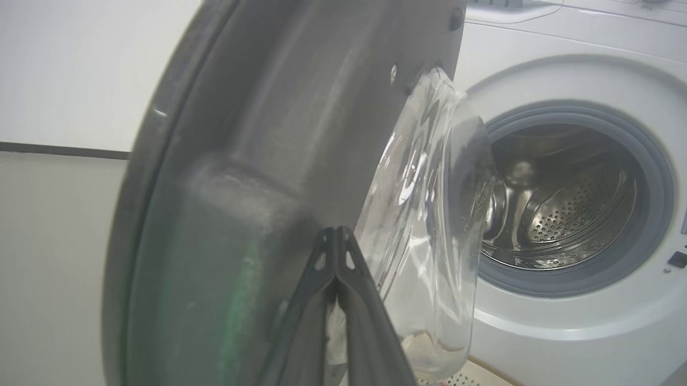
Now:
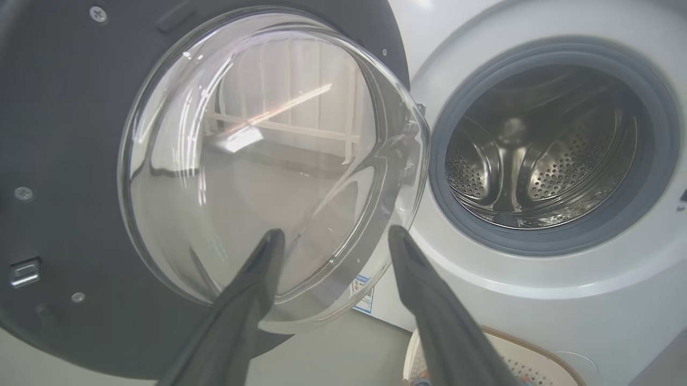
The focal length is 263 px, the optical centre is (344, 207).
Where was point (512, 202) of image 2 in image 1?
[512, 240]
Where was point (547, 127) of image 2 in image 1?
[554, 175]
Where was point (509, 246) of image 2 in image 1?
[504, 282]
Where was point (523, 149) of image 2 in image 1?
[528, 192]
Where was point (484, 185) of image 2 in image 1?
[488, 220]
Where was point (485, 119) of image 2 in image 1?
[497, 158]
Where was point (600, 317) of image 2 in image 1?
[582, 362]
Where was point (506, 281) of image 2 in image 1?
[498, 315]
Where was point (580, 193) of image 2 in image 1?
[578, 241]
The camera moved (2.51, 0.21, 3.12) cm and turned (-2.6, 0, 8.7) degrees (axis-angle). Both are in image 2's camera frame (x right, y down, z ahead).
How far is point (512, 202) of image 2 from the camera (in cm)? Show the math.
Match in image 1: (512, 240)
Lens distortion: small
Without the rotation = (512, 240) rotated by (2.6, 0, -8.7) degrees = (514, 202)
Parallax in x = 514 - 512 = 2 px, too small to triangulate
Depth: about 75.8 cm
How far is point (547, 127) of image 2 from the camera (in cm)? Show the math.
Match in image 1: (554, 175)
Lens distortion: small
Without the rotation = (554, 175) rotated by (2.6, 0, -8.7) degrees = (548, 131)
Parallax in y = 131 - 127 = 4 px, too small to triangulate
Depth: about 65.4 cm
